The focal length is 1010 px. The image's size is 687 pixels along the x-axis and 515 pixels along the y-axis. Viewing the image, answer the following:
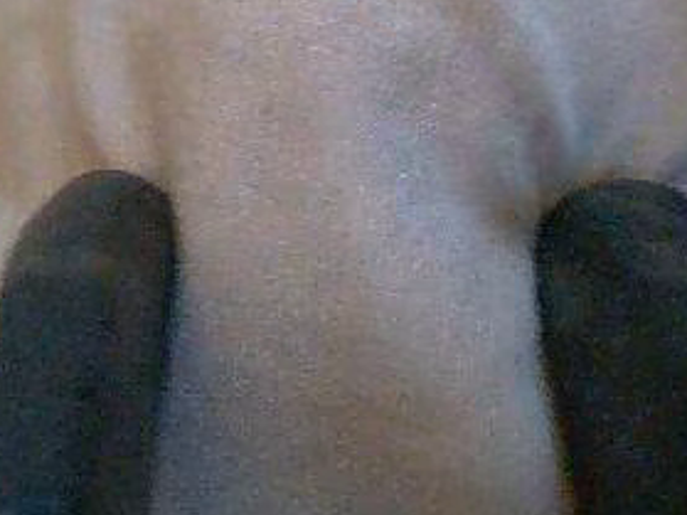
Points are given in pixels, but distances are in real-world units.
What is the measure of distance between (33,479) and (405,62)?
4.8cm

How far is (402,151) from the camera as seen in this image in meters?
0.087

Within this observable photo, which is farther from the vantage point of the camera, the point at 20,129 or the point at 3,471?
the point at 20,129

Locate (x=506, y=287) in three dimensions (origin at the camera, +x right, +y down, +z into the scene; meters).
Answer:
(0.014, 0.002, 0.088)

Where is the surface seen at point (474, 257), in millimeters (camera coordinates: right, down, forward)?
(11, 0, 87)

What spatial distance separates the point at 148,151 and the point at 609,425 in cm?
4.9

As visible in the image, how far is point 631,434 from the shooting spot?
7.5 cm

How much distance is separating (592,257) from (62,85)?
6.9cm

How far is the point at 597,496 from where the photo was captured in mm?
77

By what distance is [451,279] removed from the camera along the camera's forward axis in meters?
0.087

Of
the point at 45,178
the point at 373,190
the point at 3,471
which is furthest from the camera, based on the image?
the point at 45,178

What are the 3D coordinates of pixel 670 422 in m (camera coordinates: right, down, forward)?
(0.022, 0.011, 0.070)

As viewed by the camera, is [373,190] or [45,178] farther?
[45,178]

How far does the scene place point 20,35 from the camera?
0.444 ft

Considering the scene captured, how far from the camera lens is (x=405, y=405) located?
0.087 metres

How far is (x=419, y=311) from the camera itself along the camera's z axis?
0.086m

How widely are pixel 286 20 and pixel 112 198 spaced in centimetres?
2.2

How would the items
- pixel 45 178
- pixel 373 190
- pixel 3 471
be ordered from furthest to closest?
pixel 45 178 → pixel 373 190 → pixel 3 471

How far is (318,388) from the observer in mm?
87

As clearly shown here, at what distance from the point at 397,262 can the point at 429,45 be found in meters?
0.019

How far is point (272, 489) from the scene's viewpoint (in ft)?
0.295
